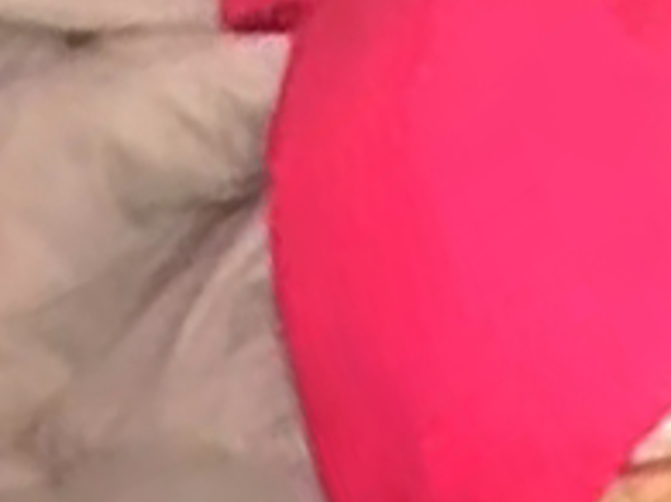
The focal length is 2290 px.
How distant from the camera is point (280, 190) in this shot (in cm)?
118.6

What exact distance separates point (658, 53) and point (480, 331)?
0.559 feet

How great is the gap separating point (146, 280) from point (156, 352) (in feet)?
0.274

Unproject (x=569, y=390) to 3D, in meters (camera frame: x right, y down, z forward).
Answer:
(0.120, 0.072, 1.202)

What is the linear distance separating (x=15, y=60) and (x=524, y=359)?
0.457 meters

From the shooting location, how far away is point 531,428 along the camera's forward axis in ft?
3.953

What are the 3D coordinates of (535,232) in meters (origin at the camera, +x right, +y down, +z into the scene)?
(0.102, -0.010, 1.183)

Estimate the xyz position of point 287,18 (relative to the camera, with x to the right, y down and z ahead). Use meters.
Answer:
(-0.028, -0.137, 1.347)

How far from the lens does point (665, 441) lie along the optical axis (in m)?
1.211

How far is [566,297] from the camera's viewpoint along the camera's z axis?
1.194 meters

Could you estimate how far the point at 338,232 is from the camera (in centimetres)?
118.6

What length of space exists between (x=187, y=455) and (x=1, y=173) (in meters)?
0.203

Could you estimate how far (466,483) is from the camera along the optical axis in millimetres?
1211

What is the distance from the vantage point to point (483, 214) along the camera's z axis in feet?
3.869

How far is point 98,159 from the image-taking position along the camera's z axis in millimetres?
1268

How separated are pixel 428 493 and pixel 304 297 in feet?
0.401

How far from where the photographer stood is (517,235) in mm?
1183

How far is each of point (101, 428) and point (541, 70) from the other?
1.065 feet
